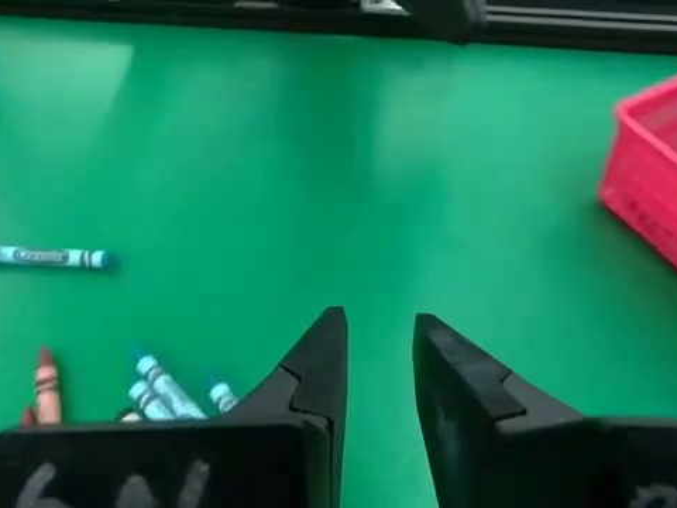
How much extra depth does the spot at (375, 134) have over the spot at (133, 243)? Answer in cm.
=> 4.6 cm
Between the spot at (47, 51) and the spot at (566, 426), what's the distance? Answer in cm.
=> 40.9 cm
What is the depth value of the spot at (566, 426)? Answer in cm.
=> 4.6 cm
